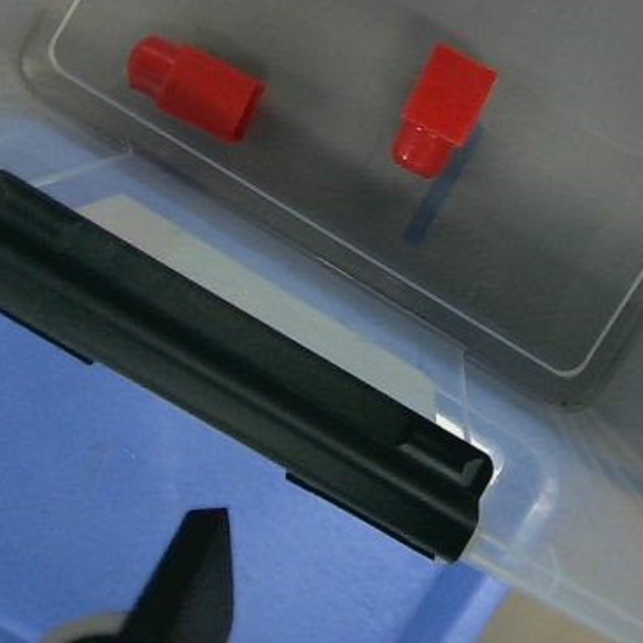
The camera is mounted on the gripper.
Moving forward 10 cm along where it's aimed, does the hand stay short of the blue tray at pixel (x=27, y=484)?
yes
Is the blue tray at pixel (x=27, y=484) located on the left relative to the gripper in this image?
yes
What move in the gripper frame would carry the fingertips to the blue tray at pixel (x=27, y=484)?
21.1 cm left, 9.9 cm down, 23.9 cm forward
